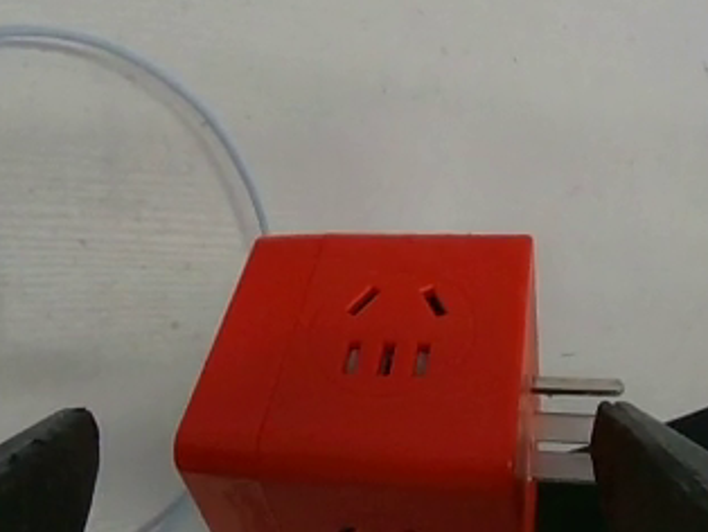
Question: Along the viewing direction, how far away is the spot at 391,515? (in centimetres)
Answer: 14.5 centimetres.

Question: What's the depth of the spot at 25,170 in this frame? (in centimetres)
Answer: 30.3 centimetres.

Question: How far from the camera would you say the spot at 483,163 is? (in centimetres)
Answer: 41.1 centimetres.

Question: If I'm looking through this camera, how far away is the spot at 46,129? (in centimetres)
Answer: 30.7 centimetres.

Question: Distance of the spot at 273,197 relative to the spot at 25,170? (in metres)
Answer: 0.093 metres.

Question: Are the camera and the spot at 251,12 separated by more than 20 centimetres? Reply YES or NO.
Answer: YES.

